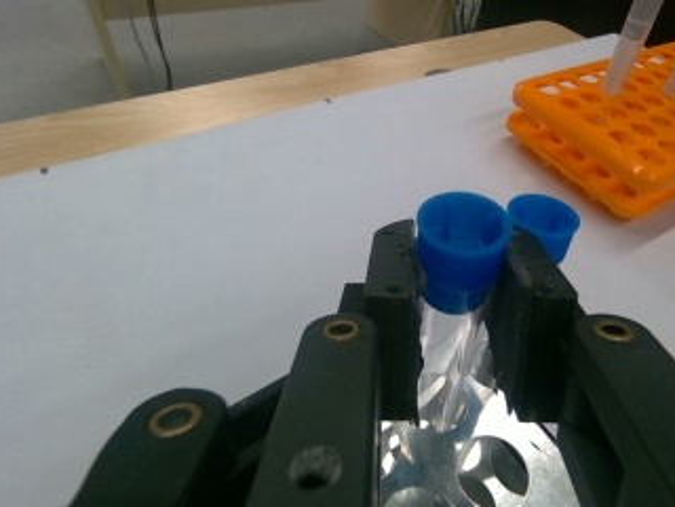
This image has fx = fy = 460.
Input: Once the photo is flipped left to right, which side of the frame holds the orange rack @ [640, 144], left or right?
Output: left
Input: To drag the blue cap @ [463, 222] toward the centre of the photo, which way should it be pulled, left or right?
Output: left
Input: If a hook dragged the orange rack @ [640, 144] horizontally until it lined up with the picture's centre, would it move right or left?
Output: left
